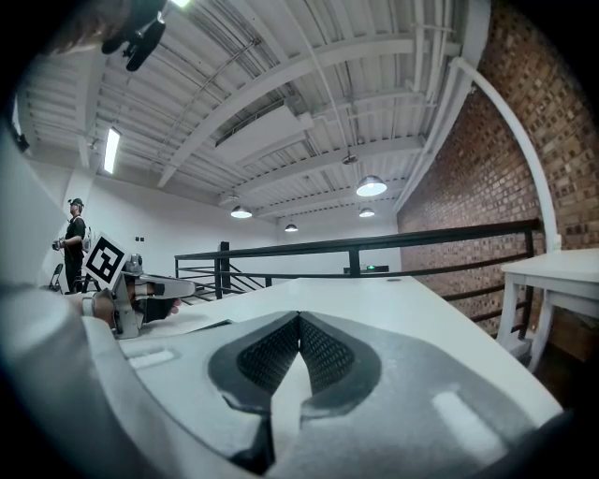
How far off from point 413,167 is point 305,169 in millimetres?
2924

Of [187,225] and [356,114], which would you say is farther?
[187,225]

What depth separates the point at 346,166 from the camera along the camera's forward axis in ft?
10.710

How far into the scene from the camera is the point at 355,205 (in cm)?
543.3

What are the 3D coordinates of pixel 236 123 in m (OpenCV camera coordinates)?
(-1.066, -1.908, 1.816)

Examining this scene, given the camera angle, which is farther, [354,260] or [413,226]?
[413,226]

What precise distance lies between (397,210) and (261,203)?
5.189 meters

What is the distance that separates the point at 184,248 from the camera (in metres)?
3.134

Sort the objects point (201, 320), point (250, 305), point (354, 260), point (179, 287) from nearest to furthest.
point (179, 287) < point (201, 320) < point (250, 305) < point (354, 260)

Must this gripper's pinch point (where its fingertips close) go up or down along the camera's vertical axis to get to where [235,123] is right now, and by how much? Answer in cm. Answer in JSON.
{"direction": "up", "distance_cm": 195.7}

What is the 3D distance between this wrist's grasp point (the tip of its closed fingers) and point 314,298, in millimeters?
351

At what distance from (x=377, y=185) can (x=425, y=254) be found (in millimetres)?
2225

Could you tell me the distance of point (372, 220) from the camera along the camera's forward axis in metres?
5.204

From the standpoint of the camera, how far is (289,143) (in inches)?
79.48

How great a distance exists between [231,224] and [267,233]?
1.749 meters

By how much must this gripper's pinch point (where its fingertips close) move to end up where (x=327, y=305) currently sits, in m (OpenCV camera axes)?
(0.076, 0.123, 0.251)

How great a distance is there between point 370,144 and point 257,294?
10.667 feet

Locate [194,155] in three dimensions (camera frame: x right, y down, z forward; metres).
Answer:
(-2.252, -1.775, 2.293)

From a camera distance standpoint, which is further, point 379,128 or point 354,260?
point 379,128

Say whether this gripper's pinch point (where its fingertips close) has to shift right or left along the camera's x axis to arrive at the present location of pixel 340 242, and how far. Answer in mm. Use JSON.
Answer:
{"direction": "right", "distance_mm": 250}

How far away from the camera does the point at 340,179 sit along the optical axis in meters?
3.903

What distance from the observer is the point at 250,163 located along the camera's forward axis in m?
2.384

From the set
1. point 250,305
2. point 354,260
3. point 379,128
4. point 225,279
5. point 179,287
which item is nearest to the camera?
point 179,287

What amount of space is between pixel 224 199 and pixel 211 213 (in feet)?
1.951

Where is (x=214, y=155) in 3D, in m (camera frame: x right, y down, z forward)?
(-1.822, -1.778, 2.451)

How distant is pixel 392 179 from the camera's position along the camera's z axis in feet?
12.421

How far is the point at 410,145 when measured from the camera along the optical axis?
2.042 meters
